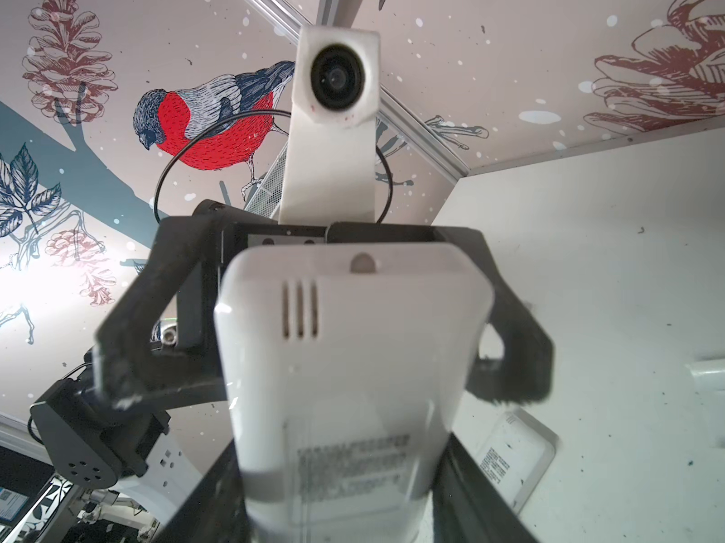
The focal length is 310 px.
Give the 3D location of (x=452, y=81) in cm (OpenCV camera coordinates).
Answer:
(15.7, -31.3, 54.4)

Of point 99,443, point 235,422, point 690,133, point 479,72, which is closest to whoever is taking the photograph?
point 235,422

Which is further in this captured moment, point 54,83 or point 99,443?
point 54,83

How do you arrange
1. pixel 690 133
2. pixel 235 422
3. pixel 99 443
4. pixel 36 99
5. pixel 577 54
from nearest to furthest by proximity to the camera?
1. pixel 235 422
2. pixel 99 443
3. pixel 690 133
4. pixel 577 54
5. pixel 36 99

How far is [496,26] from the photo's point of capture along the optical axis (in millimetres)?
412

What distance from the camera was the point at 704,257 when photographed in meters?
0.268

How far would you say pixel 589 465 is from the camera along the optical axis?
25.7cm

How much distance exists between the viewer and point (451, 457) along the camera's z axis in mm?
80

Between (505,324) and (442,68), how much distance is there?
56.9cm

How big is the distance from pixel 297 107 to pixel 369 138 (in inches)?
1.32

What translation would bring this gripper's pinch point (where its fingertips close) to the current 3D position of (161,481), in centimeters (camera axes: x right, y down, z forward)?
(-22.6, 17.7, 24.6)

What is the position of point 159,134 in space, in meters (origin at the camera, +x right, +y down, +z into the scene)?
(-0.432, -0.272, 0.619)

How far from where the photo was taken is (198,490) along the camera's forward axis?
6.6cm

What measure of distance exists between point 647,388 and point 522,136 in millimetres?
435

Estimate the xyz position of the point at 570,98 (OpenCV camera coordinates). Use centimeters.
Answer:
(28.5, -22.4, 43.6)

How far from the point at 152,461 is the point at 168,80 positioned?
656 mm

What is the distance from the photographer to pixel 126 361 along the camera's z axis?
0.063 meters

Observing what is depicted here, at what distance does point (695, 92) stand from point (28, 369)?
119.0 centimetres

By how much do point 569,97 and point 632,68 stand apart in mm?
79

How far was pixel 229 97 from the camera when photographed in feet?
2.098

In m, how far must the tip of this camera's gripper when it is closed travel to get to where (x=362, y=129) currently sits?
0.116

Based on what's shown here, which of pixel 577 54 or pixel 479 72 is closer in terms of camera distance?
pixel 577 54

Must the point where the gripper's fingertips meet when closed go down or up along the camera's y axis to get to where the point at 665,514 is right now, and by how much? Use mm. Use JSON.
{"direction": "down", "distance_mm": 98}

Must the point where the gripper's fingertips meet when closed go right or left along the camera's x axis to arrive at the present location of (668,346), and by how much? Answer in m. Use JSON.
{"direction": "right", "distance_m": 0.247}

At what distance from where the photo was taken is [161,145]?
62.3 cm

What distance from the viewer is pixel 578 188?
41.7 centimetres

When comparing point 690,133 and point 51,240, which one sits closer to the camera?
point 690,133
